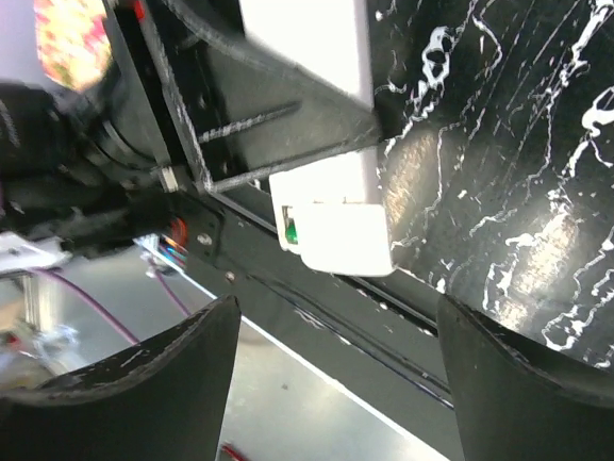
### how far forward must the claw go to be level with the green battery at column 289, row 233
Use a full sentence.
The axial distance from the jaws to the green battery at column 289, row 233 is 6.2 centimetres.

### Is my end effector aligned on the remote control at column 330, row 221 inside 2.6 centimetres? Yes or no?
Yes

### Do we move right or left to line up with the green battery at column 289, row 233? Use a full sentence.
To reach the green battery at column 289, row 233, the hand has to go left.

